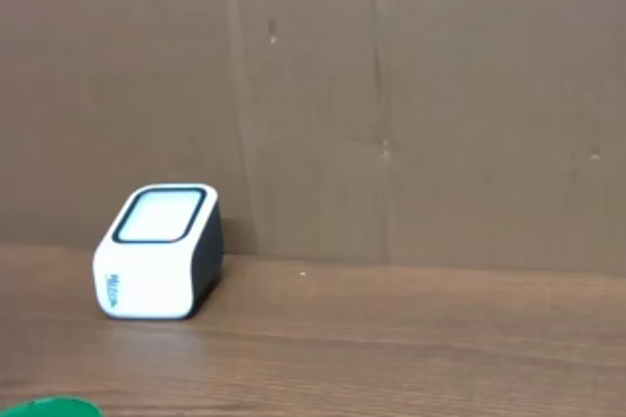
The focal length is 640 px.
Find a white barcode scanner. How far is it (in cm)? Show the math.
Position in the image: (160, 251)
Endpoints: (97, 250), (224, 250)
Span in the image = 224 - 97 = 127 px
Actual span ~ 11.3 cm
Distance from the camera = focal length * actual span / span in the image = 640 * 11.3 / 127 = 56.9 cm
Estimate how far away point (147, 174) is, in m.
0.693
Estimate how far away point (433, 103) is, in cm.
57.8
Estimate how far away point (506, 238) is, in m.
0.613
